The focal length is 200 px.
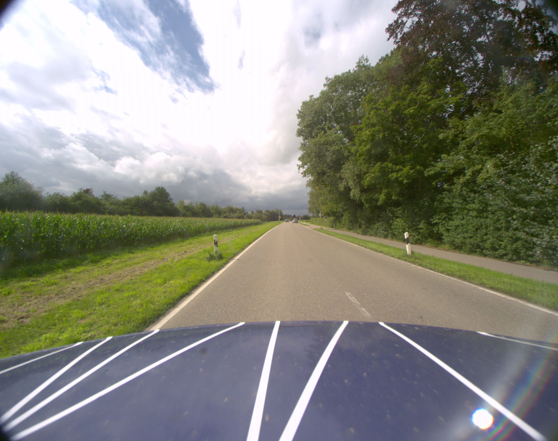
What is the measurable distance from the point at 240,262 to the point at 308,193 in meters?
65.5

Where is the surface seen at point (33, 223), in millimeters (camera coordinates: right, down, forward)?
(-10300, 136, 8395)

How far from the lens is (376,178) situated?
13.2 metres

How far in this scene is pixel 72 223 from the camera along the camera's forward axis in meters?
8.37

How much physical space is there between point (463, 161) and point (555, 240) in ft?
17.0

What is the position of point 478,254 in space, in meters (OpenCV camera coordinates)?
(10.11, 1.70, 10.22)

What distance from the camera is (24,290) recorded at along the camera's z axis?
5.20 m

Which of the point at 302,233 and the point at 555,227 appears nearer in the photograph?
the point at 555,227

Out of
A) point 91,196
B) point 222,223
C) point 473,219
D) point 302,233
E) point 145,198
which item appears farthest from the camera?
point 145,198

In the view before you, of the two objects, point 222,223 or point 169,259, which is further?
point 222,223

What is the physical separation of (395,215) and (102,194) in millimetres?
92393

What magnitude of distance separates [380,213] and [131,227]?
69.2 ft

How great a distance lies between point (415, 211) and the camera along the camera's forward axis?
47.5 feet

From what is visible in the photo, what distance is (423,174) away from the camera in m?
14.2

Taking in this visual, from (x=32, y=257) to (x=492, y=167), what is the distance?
697 inches

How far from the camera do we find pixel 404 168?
573 inches

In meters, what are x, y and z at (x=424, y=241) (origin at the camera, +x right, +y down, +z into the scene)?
(10.29, 1.50, 14.26)

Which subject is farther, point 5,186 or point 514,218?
point 5,186

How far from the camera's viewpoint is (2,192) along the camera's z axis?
42.1 m

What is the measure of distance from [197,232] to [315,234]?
39.9 ft

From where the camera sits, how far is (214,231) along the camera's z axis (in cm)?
2428

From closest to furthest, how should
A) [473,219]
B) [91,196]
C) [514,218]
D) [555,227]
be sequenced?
[555,227], [514,218], [473,219], [91,196]

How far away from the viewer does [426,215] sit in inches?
534
